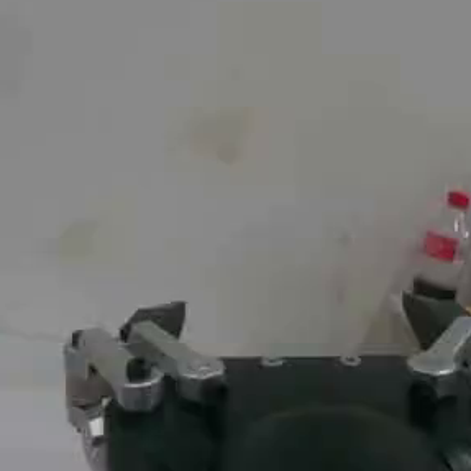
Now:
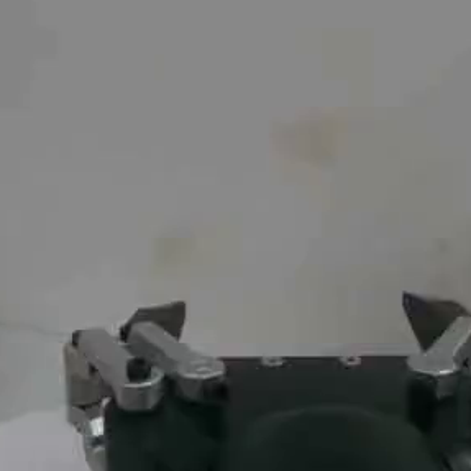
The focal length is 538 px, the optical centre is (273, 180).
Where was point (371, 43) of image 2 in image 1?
[278, 43]
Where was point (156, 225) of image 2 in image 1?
[60, 215]
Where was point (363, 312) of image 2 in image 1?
[266, 303]
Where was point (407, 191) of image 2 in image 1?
[311, 187]
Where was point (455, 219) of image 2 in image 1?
[356, 215]
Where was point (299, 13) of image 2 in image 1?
[208, 11]
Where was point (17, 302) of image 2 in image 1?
out of view
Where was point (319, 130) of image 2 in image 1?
[225, 125]
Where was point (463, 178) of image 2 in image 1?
[364, 176]
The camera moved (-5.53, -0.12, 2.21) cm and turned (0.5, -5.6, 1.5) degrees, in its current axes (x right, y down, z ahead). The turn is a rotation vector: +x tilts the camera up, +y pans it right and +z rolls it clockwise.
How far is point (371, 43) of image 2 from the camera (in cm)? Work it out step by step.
Same point in image 1: (278, 43)
Lens distortion: small
Corrected for the turn = (278, 43) rotated by (-0.5, 5.6, -1.5) degrees = (327, 46)
Shift in x = 327 − 371 = -44 px
Pixels from centre = 327 − 273 = 54 px
Depth = (focal length × move right − pixels from centre × move ahead) ÷ shift = (538 × (-5.53) − 54 × 2.21) ÷ (-44) = (-2975.14 − 119.34) ÷ (-44) = -3094.48 ÷ (-44) = 70.3 cm
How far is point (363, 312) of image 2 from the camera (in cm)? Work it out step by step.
Same point in image 1: (266, 303)
Lens distortion: small
Corrected for the turn = (266, 303) rotated by (-0.5, 5.6, -1.5) degrees = (322, 308)
Shift in x = 322 − 363 = -41 px
Pixels from centre = 322 − 273 = 49 px
Depth = (focal length × move right − pixels from centre × move ahead) ÷ shift = (538 × (-5.53) − 49 × 2.21) ÷ (-41) = (-2975.14 − 108.29) ÷ (-41) = -3083.43 ÷ (-41) = 75.2 cm
